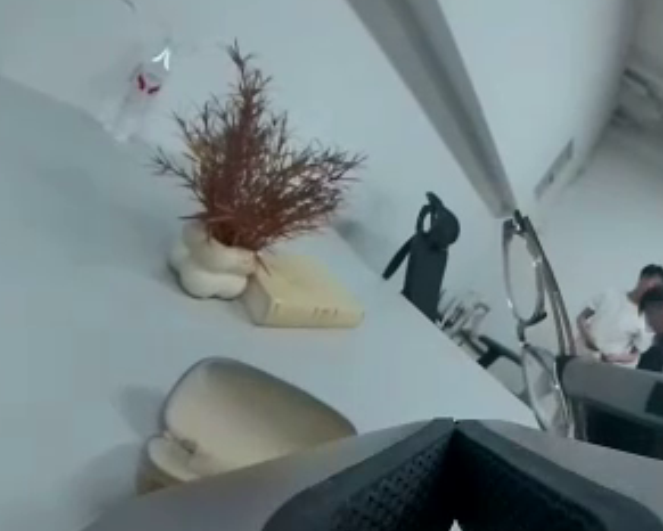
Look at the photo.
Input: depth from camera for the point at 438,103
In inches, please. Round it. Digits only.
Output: 50
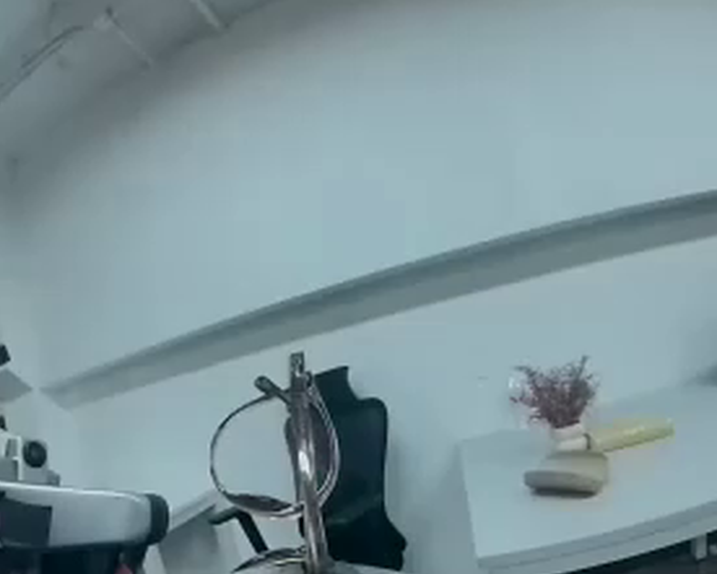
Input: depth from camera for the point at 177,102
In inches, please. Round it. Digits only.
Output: 76
